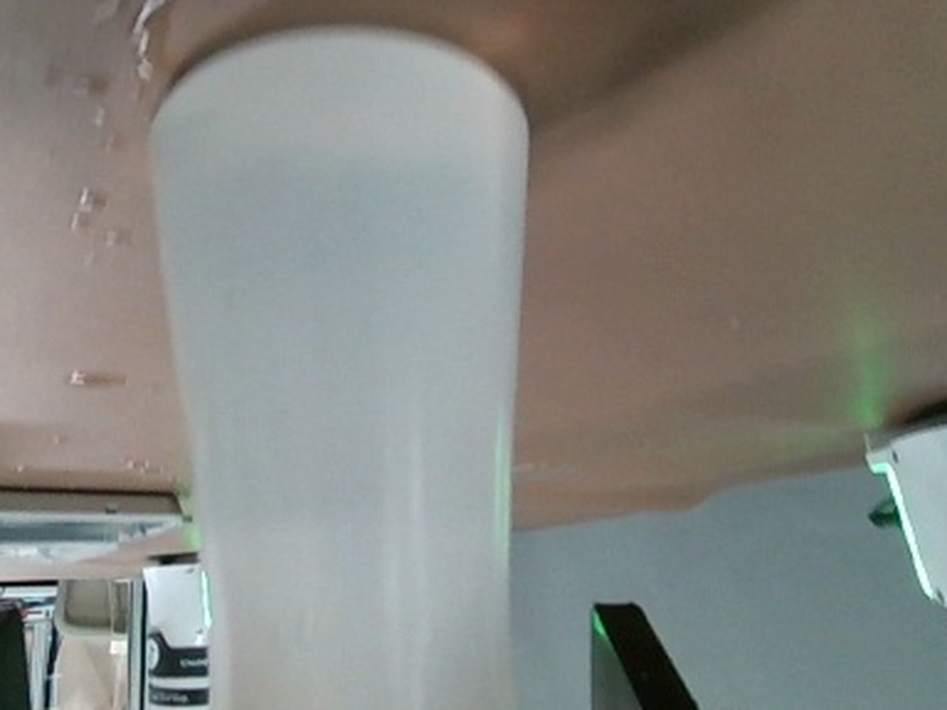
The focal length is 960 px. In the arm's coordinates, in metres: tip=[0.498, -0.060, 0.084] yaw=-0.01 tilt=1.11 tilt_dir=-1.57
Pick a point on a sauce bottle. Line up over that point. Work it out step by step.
Sauce bottle: at (344, 462)
Spot straight below the gripper: (309, 142)
Error right in the picture ≈ 0.006 m
Error up in the picture ≈ 0.022 m (measured in the arm's xy plane; from this camera angle, the point appears below the landing spot)
Picture right, in the arm's axes = (cos(yaw), sin(yaw)) = (cos(-0.01), sin(-0.01)) = (1.000, -0.010)
Picture up, in the arm's axes = (-sin(yaw), cos(yaw)) = (0.010, 1.000)
Move = error right · picture right + error up · picture up = 0.006 · (1.000, -0.010) + 0.022 · (0.010, 1.000) = (0.006, 0.022) m
New position = tip + move = (0.498, -0.060) + (0.006, 0.022) = (0.504, -0.038) m
Distance to move = √(0.006² + 0.022²) = 0.023 m
Lined up before moving (within 0.02 m)? 0.023 ≥ 0.02, so no
